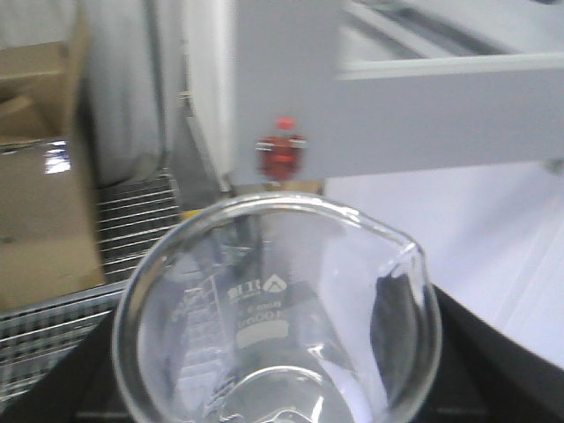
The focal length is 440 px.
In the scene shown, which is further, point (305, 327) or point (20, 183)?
point (20, 183)

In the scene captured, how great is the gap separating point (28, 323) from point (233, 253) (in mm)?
1154

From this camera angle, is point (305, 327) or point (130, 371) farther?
point (305, 327)

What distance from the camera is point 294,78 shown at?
12.18 inches

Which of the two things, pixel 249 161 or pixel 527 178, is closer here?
pixel 249 161

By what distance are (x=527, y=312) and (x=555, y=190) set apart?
17.5 centimetres

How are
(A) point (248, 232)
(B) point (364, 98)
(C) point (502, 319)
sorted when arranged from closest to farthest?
(A) point (248, 232)
(B) point (364, 98)
(C) point (502, 319)

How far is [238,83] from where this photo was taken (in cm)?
30.5

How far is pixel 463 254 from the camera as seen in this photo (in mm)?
699

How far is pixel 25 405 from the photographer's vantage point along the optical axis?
0.066 meters

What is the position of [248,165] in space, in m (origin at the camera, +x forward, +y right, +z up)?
(0.345, -0.026, 0.025)

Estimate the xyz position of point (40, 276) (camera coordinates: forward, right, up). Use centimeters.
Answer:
(123.9, -67.9, -22.4)

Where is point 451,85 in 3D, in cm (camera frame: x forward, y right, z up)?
(33.5, 13.0, 8.5)

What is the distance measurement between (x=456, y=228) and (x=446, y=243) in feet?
0.131

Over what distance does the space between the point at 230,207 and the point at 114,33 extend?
53.65 inches

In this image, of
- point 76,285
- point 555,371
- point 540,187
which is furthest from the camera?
point 76,285

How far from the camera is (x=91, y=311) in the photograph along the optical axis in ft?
3.388

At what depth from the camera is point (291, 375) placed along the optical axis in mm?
106

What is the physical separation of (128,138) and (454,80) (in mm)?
1393

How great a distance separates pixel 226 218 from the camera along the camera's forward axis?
0.099 metres

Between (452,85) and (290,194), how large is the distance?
279 mm

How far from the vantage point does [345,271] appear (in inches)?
4.05

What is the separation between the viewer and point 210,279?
0.101 meters
